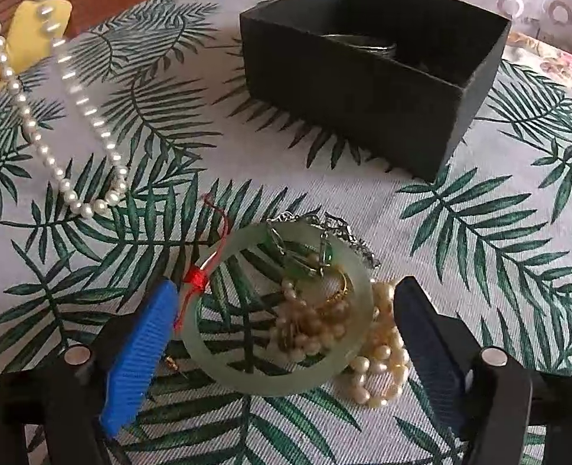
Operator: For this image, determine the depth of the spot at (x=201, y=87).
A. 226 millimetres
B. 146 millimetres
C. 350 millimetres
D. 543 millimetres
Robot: A
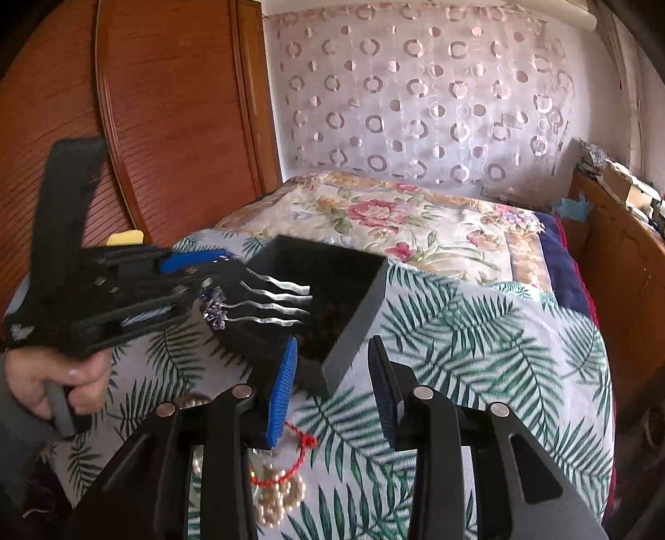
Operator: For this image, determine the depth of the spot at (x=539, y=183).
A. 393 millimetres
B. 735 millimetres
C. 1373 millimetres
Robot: C
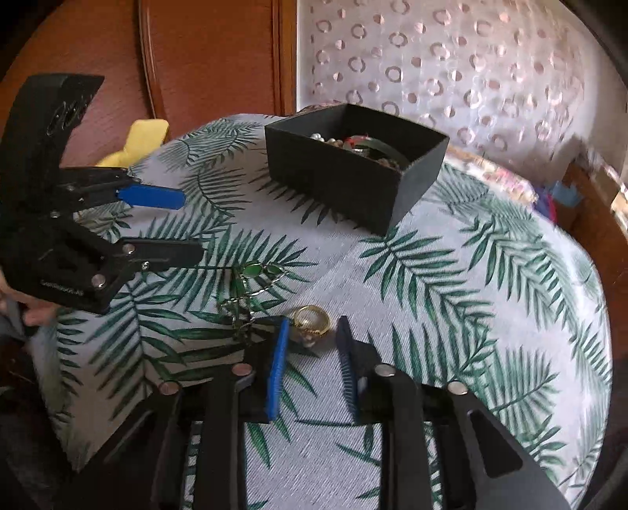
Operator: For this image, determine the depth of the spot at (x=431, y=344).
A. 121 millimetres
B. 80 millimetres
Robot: A
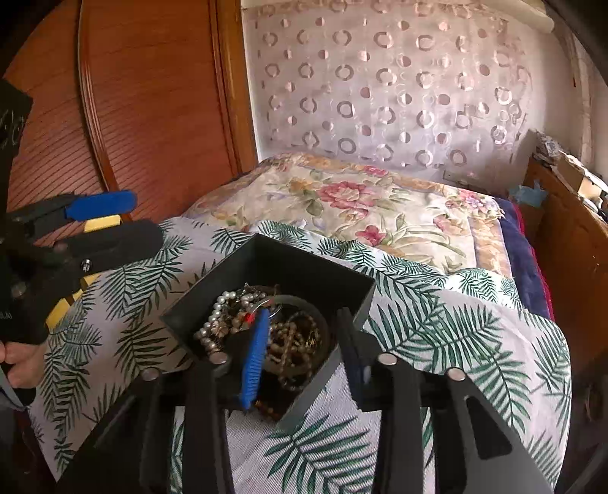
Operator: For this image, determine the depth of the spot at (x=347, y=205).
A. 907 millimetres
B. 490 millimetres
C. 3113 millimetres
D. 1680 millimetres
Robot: A
